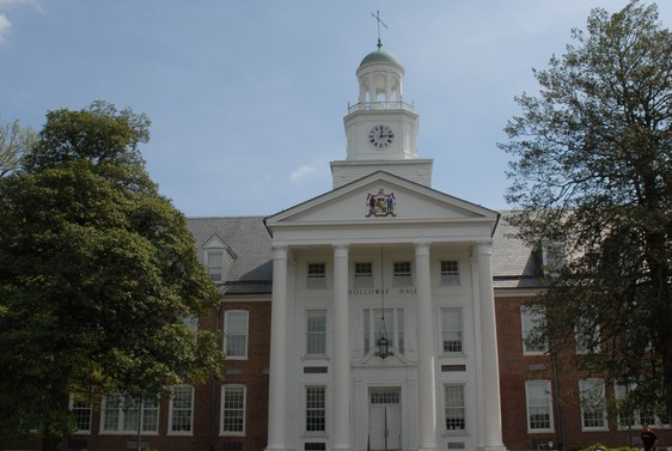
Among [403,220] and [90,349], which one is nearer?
[90,349]

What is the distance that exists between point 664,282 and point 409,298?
17.8m

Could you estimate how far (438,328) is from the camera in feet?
118

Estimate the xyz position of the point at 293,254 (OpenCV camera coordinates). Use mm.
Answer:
(-2038, 1378, 36837)

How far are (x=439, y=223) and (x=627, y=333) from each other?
14.5 metres

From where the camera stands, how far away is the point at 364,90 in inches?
1675

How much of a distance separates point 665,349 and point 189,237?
16.1 metres

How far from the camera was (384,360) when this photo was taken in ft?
116

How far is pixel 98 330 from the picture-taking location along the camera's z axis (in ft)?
75.7

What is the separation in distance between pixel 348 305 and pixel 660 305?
58.4 feet

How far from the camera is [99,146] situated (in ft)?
86.6

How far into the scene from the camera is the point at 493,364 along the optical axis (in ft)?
106

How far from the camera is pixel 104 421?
1516 inches

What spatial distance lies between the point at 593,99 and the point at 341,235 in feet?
50.5

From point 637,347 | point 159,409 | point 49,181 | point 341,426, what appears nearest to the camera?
point 637,347

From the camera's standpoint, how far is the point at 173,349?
79.6 ft

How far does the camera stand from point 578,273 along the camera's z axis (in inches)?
828

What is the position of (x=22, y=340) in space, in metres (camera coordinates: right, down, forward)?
(-8.77, 3.21, 21.63)

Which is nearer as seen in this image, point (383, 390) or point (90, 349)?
point (90, 349)

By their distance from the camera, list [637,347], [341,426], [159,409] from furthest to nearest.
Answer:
1. [159,409]
2. [341,426]
3. [637,347]

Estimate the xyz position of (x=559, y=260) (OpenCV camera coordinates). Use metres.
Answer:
(7.30, 1.14, 24.86)

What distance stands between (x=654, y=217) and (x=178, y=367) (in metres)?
15.5

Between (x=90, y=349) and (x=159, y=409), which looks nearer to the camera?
(x=90, y=349)
